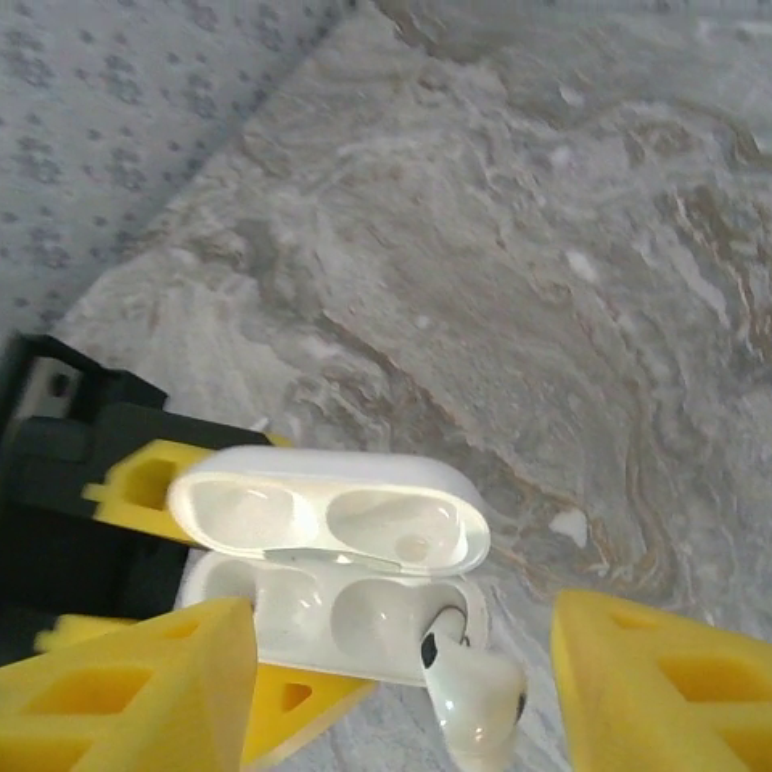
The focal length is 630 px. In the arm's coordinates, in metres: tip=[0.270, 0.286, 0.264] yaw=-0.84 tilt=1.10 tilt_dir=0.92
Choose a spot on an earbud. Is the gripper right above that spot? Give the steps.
Earbud: pixel (475, 700)
Where the gripper would land: (438, 647)
Gap right in the picture ≈ 0.005 m
Gap up in the picture ≈ -0.009 m
Picture right, in the arm's axes = (cos(yaw), sin(yaw)) = (cos(-0.84), sin(-0.84)) = (0.667, -0.745)
Picture up, in the arm's axes = (-sin(yaw), cos(yaw)) = (0.745, 0.667)
Move = gap right × picture right + gap up × picture up = 0.005 × (0.667, -0.745) + (-0.009) × (0.745, 0.667) = (-0.003, -0.010) m
Goal = tip + move = (0.270, 0.286) + (-0.003, -0.010) = (0.267, 0.276) m
Distance to move = √((-0.003)² + (-0.010)²) = 0.010 m
Lined up (within 0.02 m)? 0.010 < 0.02, so yes
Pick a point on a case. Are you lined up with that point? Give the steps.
Case: pixel (346, 603)
Where the gripper would land: (438, 647)
Gap right in the picture ≈ -0.015 m
Gap up in the picture ≈ 0.007 m
Picture right, in the arm's axes = (cos(yaw), sin(yaw)) = (cos(-0.84), sin(-0.84)) = (0.667, -0.745)
Picture up, in the arm's axes = (-sin(yaw), cos(yaw)) = (0.745, 0.667)
Move = gap right × picture right + gap up × picture up = -0.015 × (0.667, -0.745) + 0.007 × (0.745, 0.667) = (-0.005, 0.016) m
Goal = tip + move = (0.270, 0.286) + (-0.005, 0.016) = (0.265, 0.302) m
Distance to move = √((-0.005)² + 0.016²) = 0.017 m
Lined up (within 0.02 m)? 0.017 < 0.02, so yes
